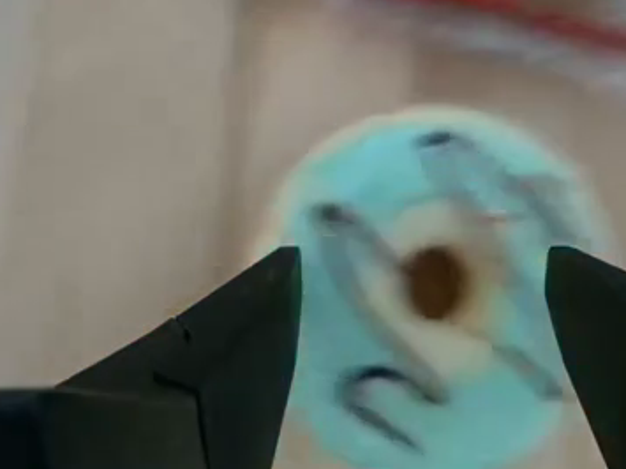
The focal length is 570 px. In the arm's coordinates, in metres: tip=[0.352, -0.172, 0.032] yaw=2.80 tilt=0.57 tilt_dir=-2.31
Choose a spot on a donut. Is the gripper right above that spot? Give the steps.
Donut: at (429, 282)
Spot straight below the gripper: (404, 267)
Offset right in the image ≈ 0.005 m
Offset up in the image ≈ -0.003 m
Image right, in the arm's axes = (cos(yaw), sin(yaw)) = (cos(2.80), sin(2.80)) = (-0.942, 0.335)
Image up, in the arm's axes = (-sin(yaw), cos(yaw)) = (-0.335, -0.942)
Move = offset right × image right + offset up × image up = 0.005 × (-0.942, 0.335) + (-0.003) × (-0.335, -0.942) = (-0.004, 0.005) m
New position = tip + move = (0.352, -0.172) + (-0.004, 0.005) = (0.348, -0.167) m
Distance to move = √((-0.004)² + 0.005²) = 0.006 m
Lined up (within 0.02 m)? 0.006 < 0.02, so yes
